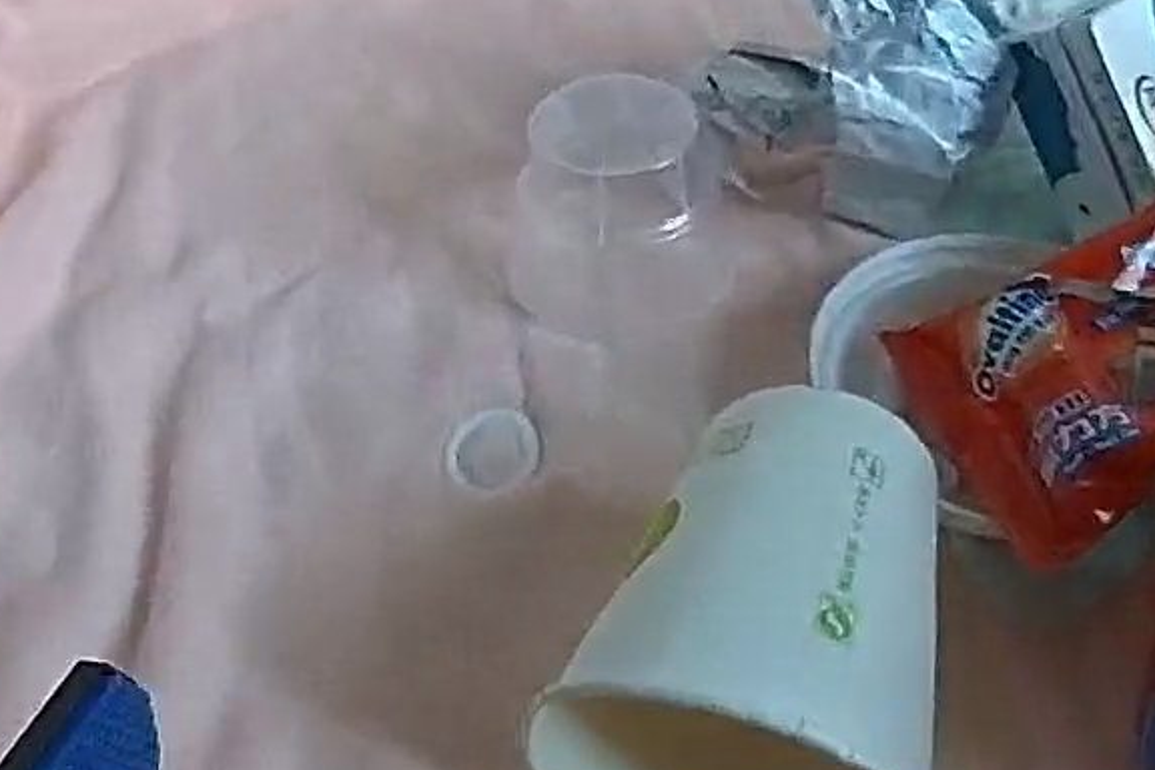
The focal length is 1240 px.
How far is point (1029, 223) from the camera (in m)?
0.350
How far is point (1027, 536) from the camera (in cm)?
25.0
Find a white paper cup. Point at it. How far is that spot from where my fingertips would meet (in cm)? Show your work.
Where the fingertips would meet: at (652, 648), depth ≈ 13.1 cm
White paper cup: at (817, 502), depth ≈ 22.2 cm
Forward = object depth − fingertip depth = 22.2 − 13.1 = 9.1 cm
Right of the fingertips ≈ 3.0 cm
Down from the fingertips ≈ -0.3 cm
Straight-line distance = √(forward² + right² + down²) = √(9.1² + 3.0² + (-0.3)²) = 9.6 cm
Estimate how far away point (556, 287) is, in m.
0.338
